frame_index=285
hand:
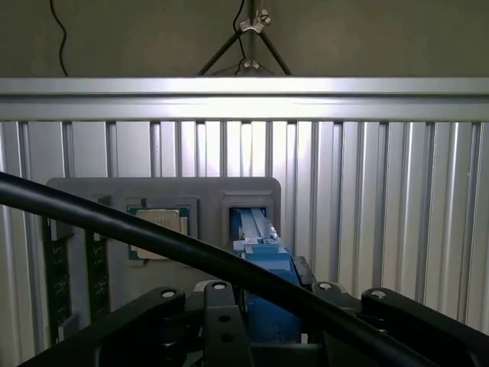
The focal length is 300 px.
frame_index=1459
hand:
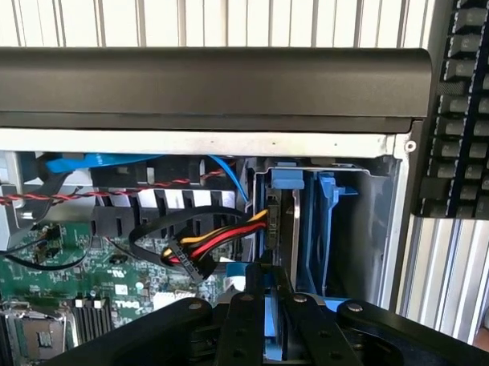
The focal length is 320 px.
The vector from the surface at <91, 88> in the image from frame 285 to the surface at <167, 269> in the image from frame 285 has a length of 17.1 centimetres.
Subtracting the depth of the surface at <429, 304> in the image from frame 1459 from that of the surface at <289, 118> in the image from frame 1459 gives -21.1 centimetres.
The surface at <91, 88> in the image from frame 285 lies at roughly 25.9 centimetres from the camera.
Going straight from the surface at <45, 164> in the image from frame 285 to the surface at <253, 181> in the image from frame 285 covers 18.6 centimetres.
